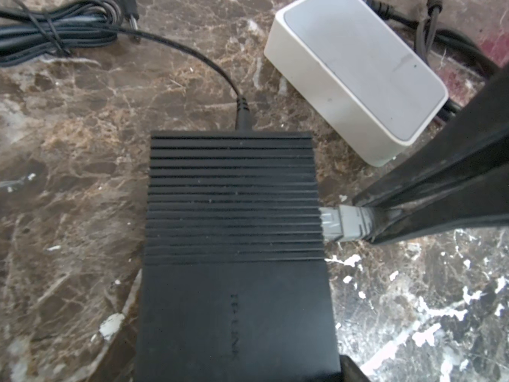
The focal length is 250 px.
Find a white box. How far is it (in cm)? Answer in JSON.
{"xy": [335, 49], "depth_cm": 14.6}
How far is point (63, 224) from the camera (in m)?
0.109
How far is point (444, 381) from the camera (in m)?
0.130
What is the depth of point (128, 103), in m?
0.132
